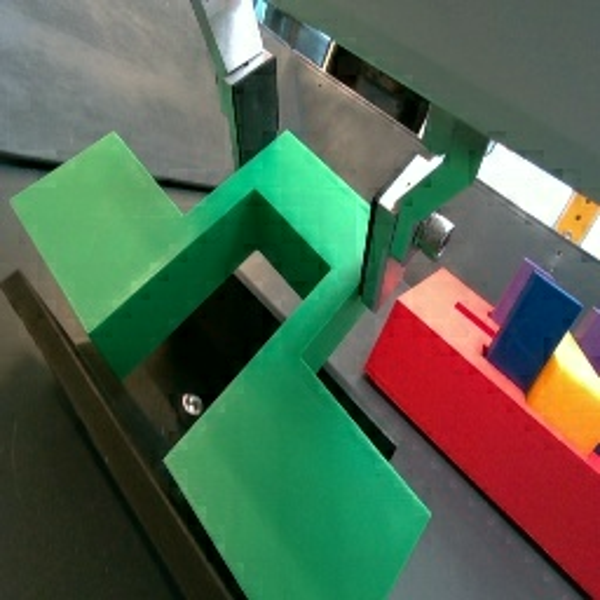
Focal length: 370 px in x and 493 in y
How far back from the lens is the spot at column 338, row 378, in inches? About 5.9 in
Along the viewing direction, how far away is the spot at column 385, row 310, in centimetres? About 41.1 cm
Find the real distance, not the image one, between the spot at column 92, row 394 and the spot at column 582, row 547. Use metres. About 0.271 m
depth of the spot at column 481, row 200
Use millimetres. About 499 mm
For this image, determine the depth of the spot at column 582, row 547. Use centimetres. About 21.6 cm
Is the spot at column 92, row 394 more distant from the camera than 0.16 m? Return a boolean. False
